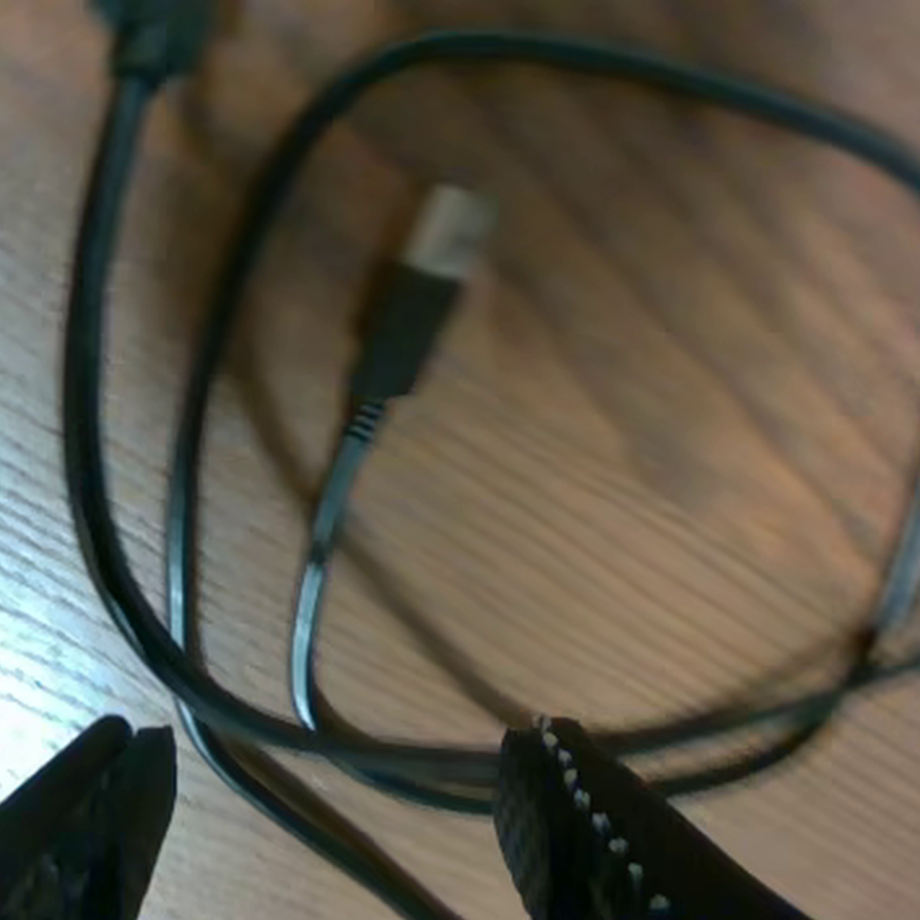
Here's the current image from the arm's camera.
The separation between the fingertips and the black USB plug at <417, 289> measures 7.5 centimeters.
